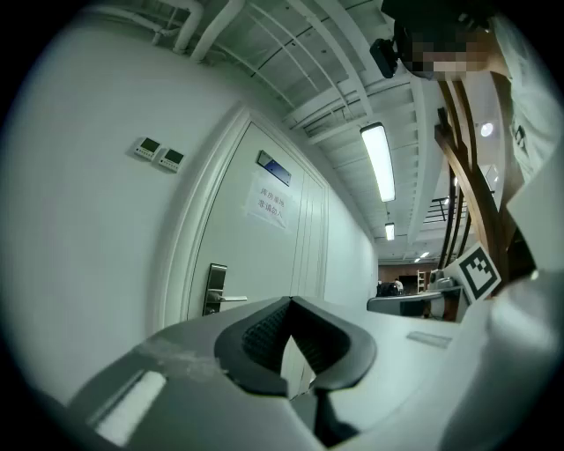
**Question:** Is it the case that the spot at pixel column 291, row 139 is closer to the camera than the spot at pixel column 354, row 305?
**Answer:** yep

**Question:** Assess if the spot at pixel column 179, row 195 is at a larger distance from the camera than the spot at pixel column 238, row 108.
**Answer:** nope

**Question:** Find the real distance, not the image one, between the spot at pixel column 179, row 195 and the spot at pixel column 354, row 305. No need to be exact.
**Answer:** approx. 236 cm

